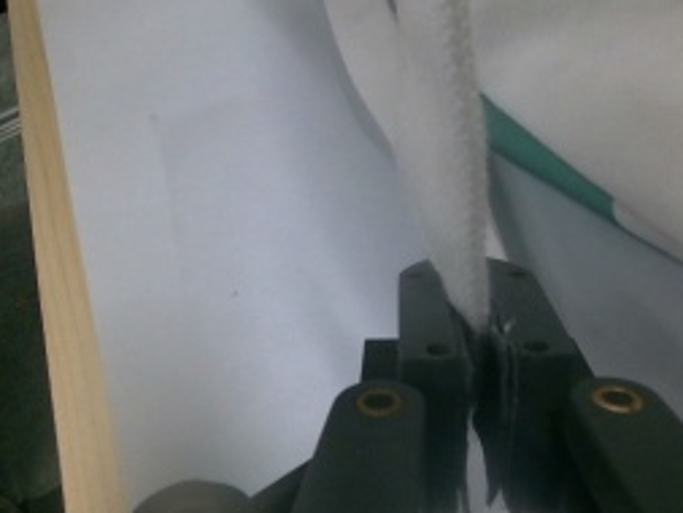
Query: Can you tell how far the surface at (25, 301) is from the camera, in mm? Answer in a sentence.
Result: The range from the camera to the surface at (25, 301) is 340 millimetres.
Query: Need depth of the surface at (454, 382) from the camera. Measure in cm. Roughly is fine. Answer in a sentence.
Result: The distance between the lens and the surface at (454, 382) is 8 centimetres.
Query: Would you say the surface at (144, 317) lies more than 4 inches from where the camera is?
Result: Yes
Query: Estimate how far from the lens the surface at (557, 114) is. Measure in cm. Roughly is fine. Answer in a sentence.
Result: Looking through the camera, the surface at (557, 114) is about 16 centimetres away.
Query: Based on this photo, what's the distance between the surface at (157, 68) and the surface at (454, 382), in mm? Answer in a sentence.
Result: Measured point to point, the surface at (157, 68) and the surface at (454, 382) are 220 millimetres apart.
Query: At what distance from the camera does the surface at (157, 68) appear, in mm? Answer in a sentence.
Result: The estimated depth of the surface at (157, 68) from the camera is 255 millimetres.
